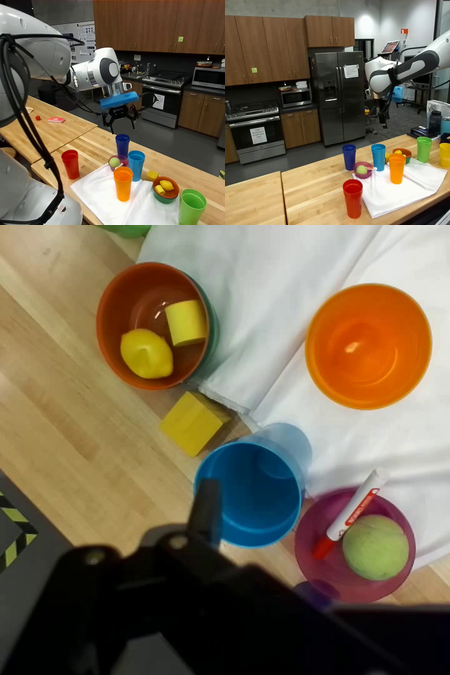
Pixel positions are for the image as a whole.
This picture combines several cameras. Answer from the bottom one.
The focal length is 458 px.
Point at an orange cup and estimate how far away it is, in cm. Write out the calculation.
Position in the image: (368, 347)
Edge pixels: (305, 347), (431, 347)
Size in the image = 431 − 305 = 126 px
Actual size ≈ 8.9 cm
Distance = focal length × actual size / size in the image = 458 × 8.9 / 126 = 32.4 cm
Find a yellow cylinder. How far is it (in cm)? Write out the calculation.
Position in the image: (186, 323)
Edge pixels: (184, 301), (190, 344)
Size in the image = √((190 − 184)² + (344 − 301)²) = 43 px
Actual size ≈ 4.1 cm
Distance = focal length × actual size / size in the image = 458 × 4.1 / 43 = 43.7 cm
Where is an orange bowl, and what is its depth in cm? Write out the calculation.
Position in the image: (117, 325)
Edge pixels: (96, 334), (210, 318)
Size in the image = √((210 − 96)² + (334 − 318)²) = 115 px
Actual size ≈ 11.6 cm
Distance = focal length × actual size / size in the image = 458 × 11.6 / 115 = 46.2 cm
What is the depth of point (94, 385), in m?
0.53
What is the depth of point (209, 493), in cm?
14.3
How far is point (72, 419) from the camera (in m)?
0.55
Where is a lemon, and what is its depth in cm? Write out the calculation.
Position in the image: (148, 354)
Edge pixels: (120, 353), (173, 353)
Size in the image = 173 − 120 = 53 px
Actual size ≈ 5.2 cm
Distance = focal length × actual size / size in the image = 458 × 5.2 / 53 = 44.9 cm
